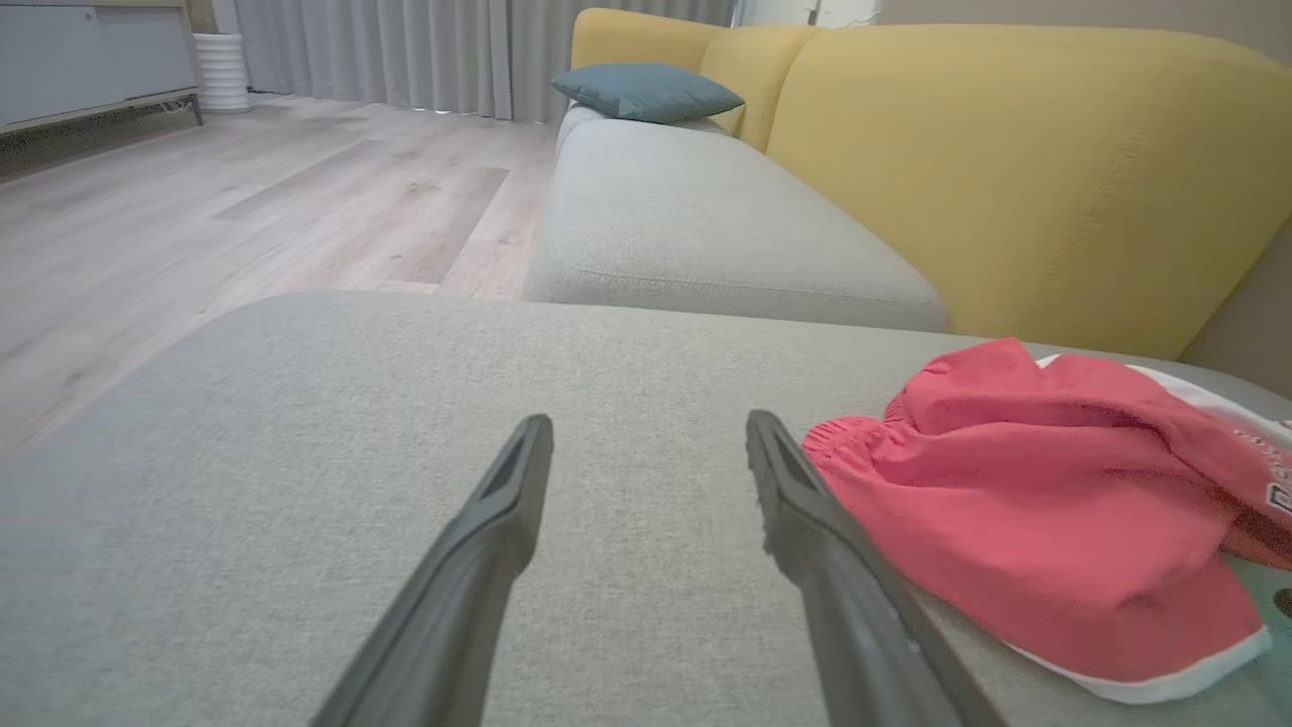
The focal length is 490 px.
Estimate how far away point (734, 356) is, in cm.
36.2
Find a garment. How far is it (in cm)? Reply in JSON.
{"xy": [1047, 488], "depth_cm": 21.8}
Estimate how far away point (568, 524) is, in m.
0.22
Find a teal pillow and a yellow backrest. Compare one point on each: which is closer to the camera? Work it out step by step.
Teal pillow: pixel (639, 92), depth ≈ 147.9 cm
Yellow backrest: pixel (1061, 158), depth ≈ 55.0 cm
Depths: 55.0 < 147.9
Closer: yellow backrest
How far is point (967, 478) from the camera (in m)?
0.22
